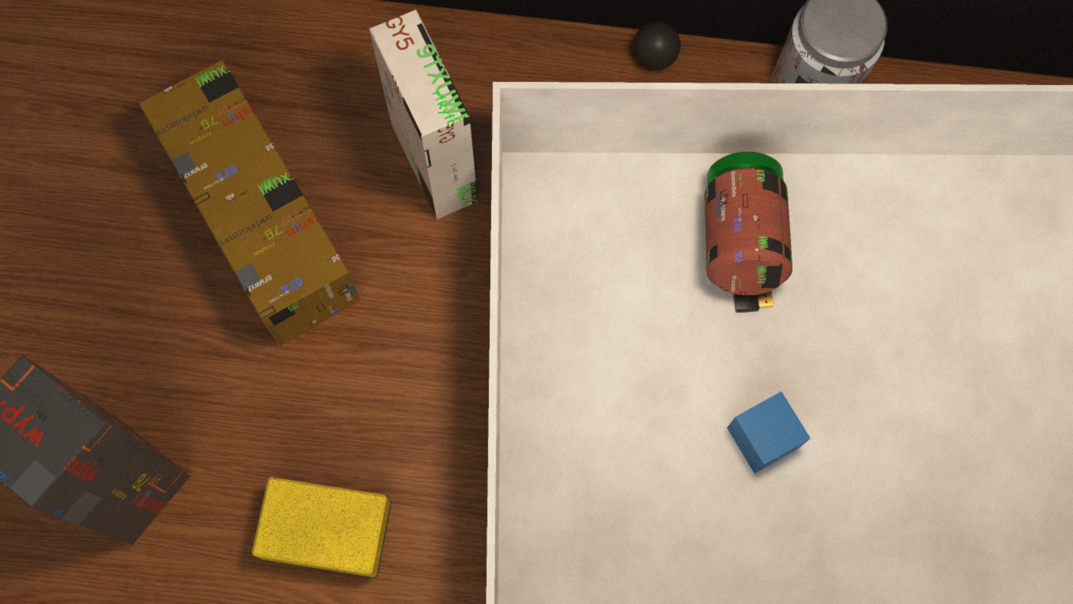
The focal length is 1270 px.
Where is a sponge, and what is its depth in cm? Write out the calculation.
Pixel: (322, 527)
Edge pixels: (259, 517), (384, 537)
Size in pixels = √((384 − 259)² + (537 − 517)²) = 127 px
Real size ≈ 9.2 cm
Distance from the camera = focal length × real size ÷ size in pixels = 1270 × 9.2 ÷ 127 = 92.0 cm
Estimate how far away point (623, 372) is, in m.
1.00
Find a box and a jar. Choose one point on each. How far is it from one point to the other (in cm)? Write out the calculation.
Box: at (251, 202), depth ≈ 96.0 cm
Jar: at (832, 43), depth ≈ 95.4 cm
Offset in the image plane ≈ 45.3 cm
Depth offset = 96.0 − 95.4 = 0.6 cm
Distance = √(offset in the image plane² + depth offset²) = √(45.3² + 0.6²) = 45.3 cm
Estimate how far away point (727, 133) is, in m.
1.01
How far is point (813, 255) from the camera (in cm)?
102.6
